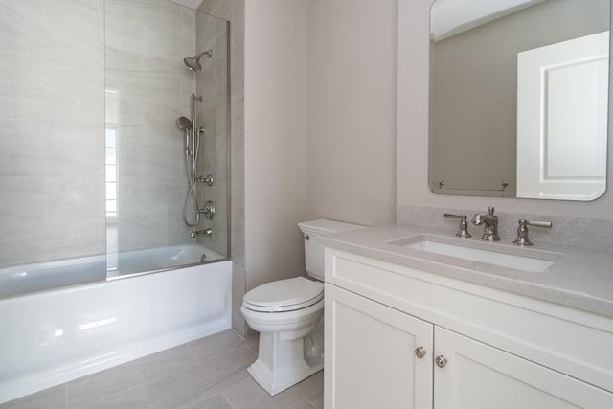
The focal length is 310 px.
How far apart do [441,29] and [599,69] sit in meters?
0.66

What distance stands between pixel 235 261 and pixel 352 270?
1270 millimetres

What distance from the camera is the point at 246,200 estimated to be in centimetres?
209

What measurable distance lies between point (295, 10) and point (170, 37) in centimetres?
110

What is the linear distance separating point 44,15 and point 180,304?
224 cm

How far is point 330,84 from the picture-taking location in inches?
83.6

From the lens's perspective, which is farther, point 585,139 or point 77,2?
point 77,2

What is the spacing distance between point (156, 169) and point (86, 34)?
3.58ft

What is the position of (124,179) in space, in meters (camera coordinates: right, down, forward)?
(-1.43, -0.20, 2.42)

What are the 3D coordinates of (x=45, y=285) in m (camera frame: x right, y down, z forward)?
(-1.69, 0.53, 2.00)

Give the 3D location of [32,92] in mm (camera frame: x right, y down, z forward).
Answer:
(-1920, -784, 2156)

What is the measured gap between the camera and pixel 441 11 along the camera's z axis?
1.45 m

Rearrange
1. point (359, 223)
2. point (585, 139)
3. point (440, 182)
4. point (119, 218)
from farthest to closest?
point (119, 218)
point (359, 223)
point (440, 182)
point (585, 139)

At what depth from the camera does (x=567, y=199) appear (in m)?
1.10

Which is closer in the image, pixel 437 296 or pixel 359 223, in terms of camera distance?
pixel 437 296

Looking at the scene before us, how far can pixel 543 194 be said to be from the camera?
3.81 feet

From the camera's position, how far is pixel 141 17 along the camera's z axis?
238 centimetres

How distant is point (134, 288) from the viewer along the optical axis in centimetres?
186

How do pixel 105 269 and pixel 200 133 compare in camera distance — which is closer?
pixel 105 269

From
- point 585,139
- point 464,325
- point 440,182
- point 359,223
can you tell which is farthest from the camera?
point 359,223

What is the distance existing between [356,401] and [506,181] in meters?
1.04

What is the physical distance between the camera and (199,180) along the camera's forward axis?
2555mm

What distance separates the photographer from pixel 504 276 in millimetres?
745
